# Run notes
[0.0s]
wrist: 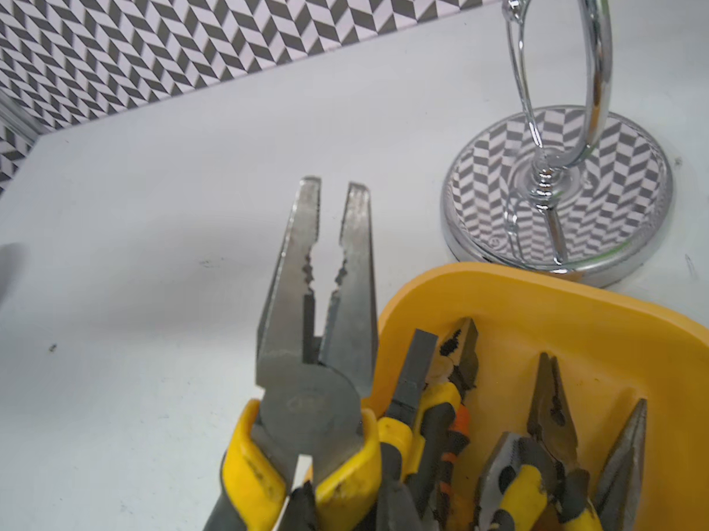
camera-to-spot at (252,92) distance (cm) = 49.6
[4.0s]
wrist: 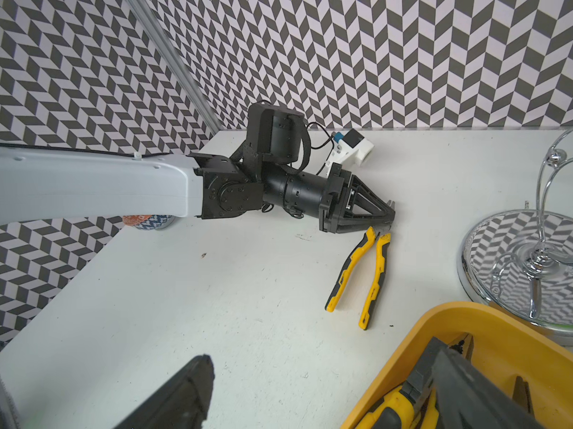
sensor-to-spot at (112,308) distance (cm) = 45.9
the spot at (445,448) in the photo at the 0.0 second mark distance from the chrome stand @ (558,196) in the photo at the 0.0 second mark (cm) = 16.9
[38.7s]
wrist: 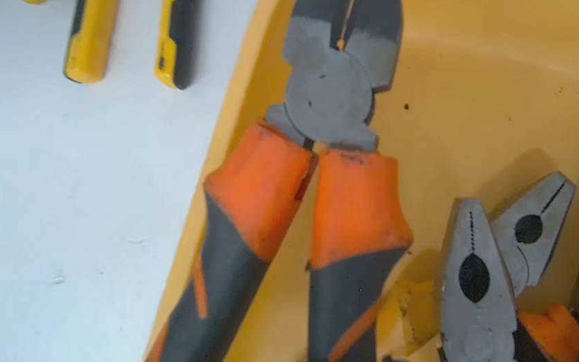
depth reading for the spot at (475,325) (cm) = 13.8
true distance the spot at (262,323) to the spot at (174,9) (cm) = 11.9
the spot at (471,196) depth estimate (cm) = 17.0
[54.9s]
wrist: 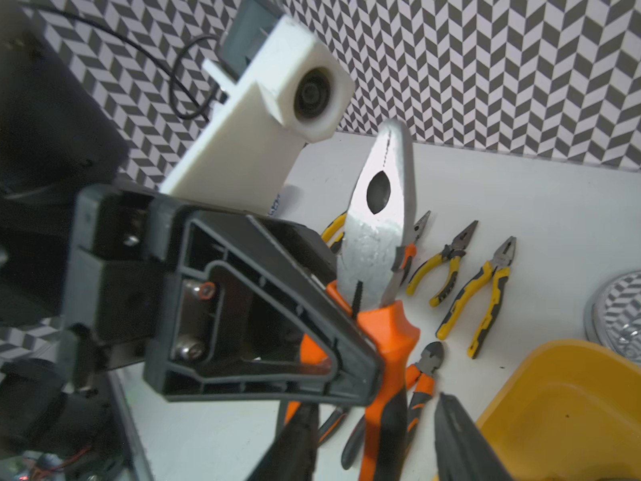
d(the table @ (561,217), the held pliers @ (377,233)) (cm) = 41.4
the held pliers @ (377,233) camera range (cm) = 8.3
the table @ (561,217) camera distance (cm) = 33.8
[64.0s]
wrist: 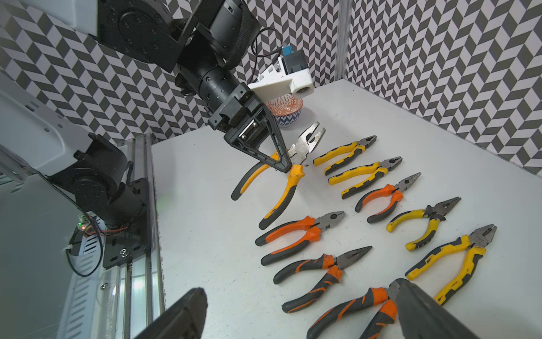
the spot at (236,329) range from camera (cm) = 25.6
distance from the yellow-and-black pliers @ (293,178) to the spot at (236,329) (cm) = 20.0
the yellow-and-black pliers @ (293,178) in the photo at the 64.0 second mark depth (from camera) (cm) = 25.0
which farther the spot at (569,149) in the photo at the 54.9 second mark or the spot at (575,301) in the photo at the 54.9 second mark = spot at (569,149) in the photo at the 54.9 second mark
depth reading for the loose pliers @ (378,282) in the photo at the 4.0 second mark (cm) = 28.5
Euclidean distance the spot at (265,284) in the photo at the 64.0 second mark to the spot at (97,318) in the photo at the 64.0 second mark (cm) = 24.4
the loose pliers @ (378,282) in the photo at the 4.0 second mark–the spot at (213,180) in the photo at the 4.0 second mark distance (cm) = 22.6
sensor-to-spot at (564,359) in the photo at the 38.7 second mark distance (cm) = 14.6
